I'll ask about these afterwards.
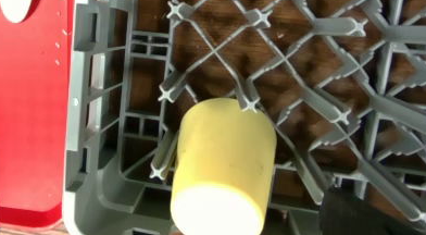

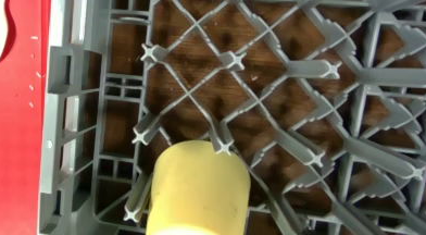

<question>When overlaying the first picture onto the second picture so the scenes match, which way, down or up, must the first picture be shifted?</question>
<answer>Down</answer>
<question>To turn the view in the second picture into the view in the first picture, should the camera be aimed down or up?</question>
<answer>Down</answer>
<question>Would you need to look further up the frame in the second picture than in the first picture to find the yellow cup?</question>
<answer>No</answer>
